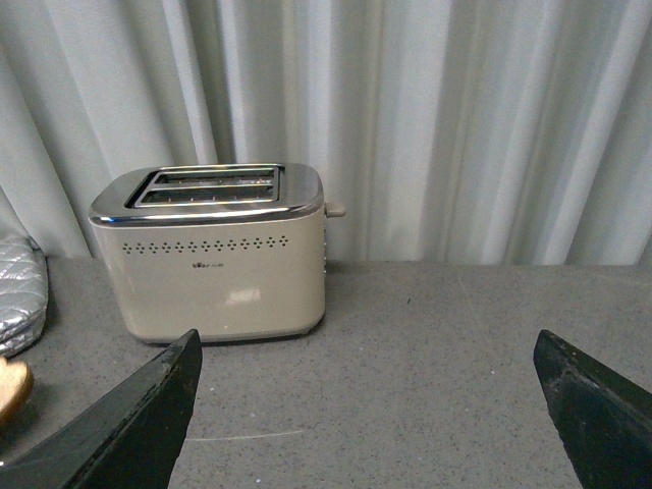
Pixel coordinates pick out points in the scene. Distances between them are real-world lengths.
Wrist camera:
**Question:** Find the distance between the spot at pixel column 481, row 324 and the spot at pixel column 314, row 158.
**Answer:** 33.4 centimetres

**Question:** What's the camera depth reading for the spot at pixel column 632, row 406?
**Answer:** 7.2 centimetres

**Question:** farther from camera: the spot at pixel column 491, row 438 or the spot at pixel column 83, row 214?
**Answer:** the spot at pixel column 83, row 214

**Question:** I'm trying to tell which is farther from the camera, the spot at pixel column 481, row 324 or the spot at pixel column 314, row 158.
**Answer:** the spot at pixel column 314, row 158

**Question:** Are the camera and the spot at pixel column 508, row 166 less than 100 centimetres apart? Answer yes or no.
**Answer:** yes

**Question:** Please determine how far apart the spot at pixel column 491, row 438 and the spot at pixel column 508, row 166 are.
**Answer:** 37.5 centimetres

